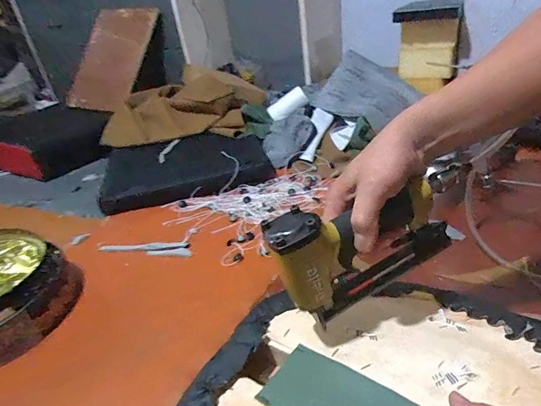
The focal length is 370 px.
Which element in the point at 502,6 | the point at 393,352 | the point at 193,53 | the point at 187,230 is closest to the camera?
the point at 393,352

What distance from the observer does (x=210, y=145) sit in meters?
1.072

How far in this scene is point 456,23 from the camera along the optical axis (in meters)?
0.952

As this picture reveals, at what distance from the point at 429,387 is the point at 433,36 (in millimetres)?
951

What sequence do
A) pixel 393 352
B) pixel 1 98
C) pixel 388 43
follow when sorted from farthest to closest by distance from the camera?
pixel 1 98, pixel 388 43, pixel 393 352

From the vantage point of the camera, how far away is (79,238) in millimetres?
831

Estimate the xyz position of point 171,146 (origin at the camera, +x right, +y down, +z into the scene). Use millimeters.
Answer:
(-273, -157, 1067)

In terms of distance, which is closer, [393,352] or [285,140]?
[393,352]

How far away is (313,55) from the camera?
4.037 feet

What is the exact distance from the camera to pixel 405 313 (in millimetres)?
420

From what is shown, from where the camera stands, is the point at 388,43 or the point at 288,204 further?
the point at 388,43

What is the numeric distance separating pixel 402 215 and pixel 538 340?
18.9cm

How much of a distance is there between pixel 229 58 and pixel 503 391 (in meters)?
1.704

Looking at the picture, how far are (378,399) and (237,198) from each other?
641 millimetres

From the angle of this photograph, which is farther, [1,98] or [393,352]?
[1,98]

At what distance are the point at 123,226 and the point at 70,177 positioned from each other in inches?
16.02

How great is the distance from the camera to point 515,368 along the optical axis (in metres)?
0.328

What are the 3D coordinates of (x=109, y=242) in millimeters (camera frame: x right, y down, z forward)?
(-331, 84, 805)

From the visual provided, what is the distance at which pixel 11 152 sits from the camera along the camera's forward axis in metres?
1.308

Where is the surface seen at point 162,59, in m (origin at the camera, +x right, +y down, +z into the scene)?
(-0.417, -0.560, 1.506)

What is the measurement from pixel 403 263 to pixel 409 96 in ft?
2.602

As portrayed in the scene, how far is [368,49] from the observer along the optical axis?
1135 millimetres

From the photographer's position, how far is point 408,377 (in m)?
0.337
